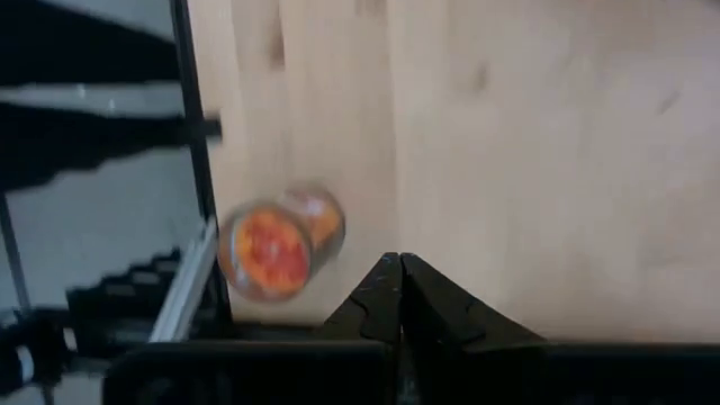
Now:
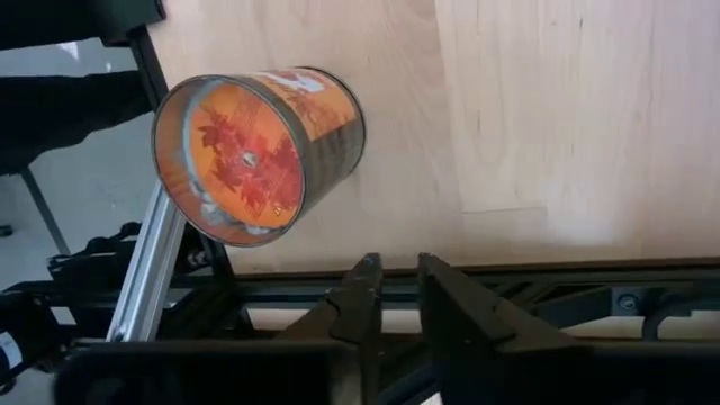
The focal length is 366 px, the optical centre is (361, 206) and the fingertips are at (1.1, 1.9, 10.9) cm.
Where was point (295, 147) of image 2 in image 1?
[306, 250]
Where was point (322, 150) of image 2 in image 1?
[319, 248]
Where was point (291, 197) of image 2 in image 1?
[297, 275]
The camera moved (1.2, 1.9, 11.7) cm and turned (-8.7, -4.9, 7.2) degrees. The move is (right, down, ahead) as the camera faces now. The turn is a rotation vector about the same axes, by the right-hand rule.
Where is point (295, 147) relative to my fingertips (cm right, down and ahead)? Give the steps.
Same point in image 1: (306, 250)
Lens distortion: small
Without the rotation = (306, 250) rotated by (8.7, 4.9, -7.2) degrees = (340, 199)
Disparity in y = 199 − 147 = 52 px
Pixels from centre = 199 − 206 = -7 px
Depth = (focal length × move down − pixels from centre × move ahead) ÷ disparity = (366 × 1.9 − (-7) × 11.7) ÷ 52 = (695.4 − (-81.9)) ÷ 52 = 777.3 ÷ 52 = 14.9 cm
Right of the camera = (x − centre x) × depth ÷ focal length = (295 − 361) × 14.9 ÷ 366 = -2.7 cm
Down from the camera = (y − centre y) × depth ÷ focal length = (147 − 206) × 14.9 ÷ 366 = -2.4 cm
From the fingertips = (right, down, depth) − fingertips = (-2.7, -2.4, 14.9) − (1.1, 1.9, 10.9) = (-3.8, -4.3, 4.0) cm
Between the fingers? no
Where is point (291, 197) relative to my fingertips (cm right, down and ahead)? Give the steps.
Same point in image 1: (297, 275)
Lens distortion: small
Without the rotation = (297, 275) rotated by (8.7, 4.9, -7.2) degrees = (335, 224)
Disparity in x = 335 − 291 = 44 px
Pixels from centre = 335 − 361 = -26 px
Depth = (focal length × move right − pixels from centre × move ahead) ÷ disparity = (366 × 1.2 − (-26) × 11.7) ÷ 44 = (439.2 − (-304.2)) ÷ 44 = 743.4 ÷ 44 = 16.9 cm
Right of the camera = (x − centre x) × depth ÷ focal length = (291 − 361) × 16.9 ÷ 366 = -3.2 cm
Down from the camera = (y − centre y) × depth ÷ focal length = (197 − 206) × 16.9 ÷ 366 = -0.4 cm
From the fingertips = (right, down, depth) − fingertips = (-3.2, -0.4, 16.9) − (1.1, 1.9, 10.9) = (-4.3, -2.3, 6.0) cm
Between the fingers? no
